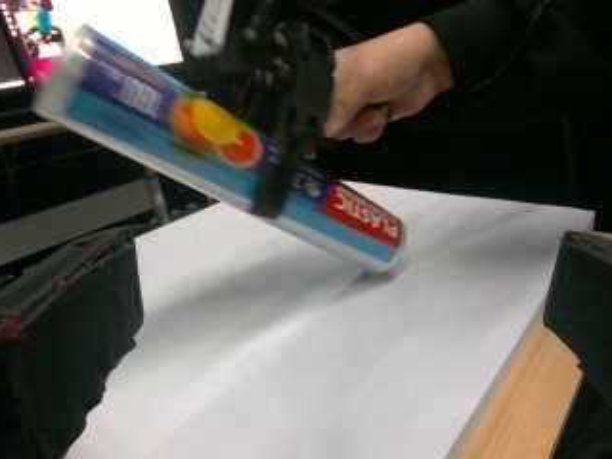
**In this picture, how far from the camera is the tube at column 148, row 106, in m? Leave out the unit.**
0.264

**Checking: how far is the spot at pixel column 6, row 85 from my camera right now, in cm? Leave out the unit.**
182.4

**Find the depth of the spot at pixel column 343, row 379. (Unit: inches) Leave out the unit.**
11.7

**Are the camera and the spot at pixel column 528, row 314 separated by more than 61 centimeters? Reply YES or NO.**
NO

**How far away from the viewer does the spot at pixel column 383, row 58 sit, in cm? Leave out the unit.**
31.4

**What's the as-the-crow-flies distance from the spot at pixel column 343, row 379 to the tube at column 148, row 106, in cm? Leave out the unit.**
22.9

